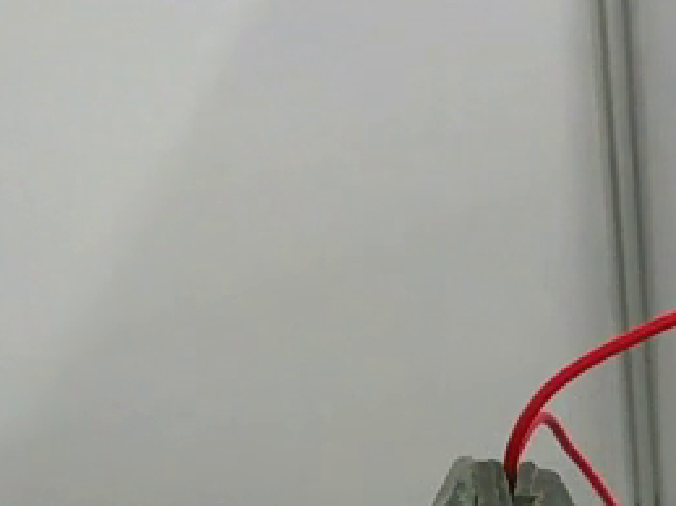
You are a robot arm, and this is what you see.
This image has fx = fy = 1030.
[request] Looking at this photo, what's the depth of the surface at (345, 131)? Round it.
[reply] 0.78 meters.
[request] Depth-wise, the surface at (463, 356) or the surface at (170, 113): which comes first?
[reply] The surface at (170, 113).
[request] How far does the surface at (580, 61) lie from the point of view of this shot? Round it.
[reply] 0.89 meters.
[request] From this vantage point, how far off is the surface at (14, 196)? Round it.
[reply] 0.66 meters.
[request] For this image, determine the depth of the surface at (481, 79). Round it.
[reply] 0.84 meters.
